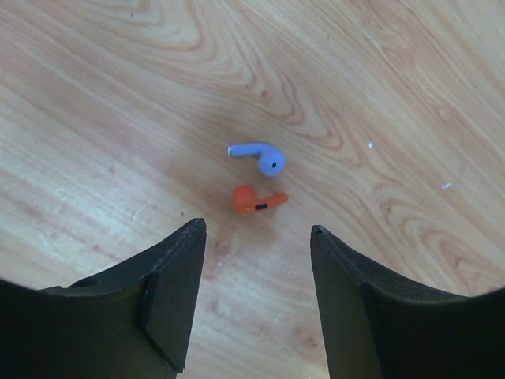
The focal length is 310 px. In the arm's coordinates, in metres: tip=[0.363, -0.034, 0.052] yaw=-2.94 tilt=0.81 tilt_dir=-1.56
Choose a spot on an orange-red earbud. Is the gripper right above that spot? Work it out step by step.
Orange-red earbud: pixel (246, 201)
Going straight down, the gripper lands at: (244, 217)
Gap right in the image ≈ -0.001 m
Gap up in the image ≈ 0.011 m
Image right, in the arm's axes = (cos(yaw), sin(yaw)) = (cos(-2.94), sin(-2.94)) = (-0.980, -0.200)
Image up, in the arm's axes = (-sin(yaw), cos(yaw)) = (0.200, -0.980)
Move = gap right * image right + gap up * image up = -0.001 * (-0.980, -0.200) + 0.011 * (0.200, -0.980) = (0.003, -0.011) m
New position = tip + move = (0.363, -0.034) + (0.003, -0.011) = (0.366, -0.045) m
Length of the move = sqrt(0.003^2 + (-0.011)^2) = 0.011 m
Lined up (within 0.02 m)? 0.011 < 0.02, so yes
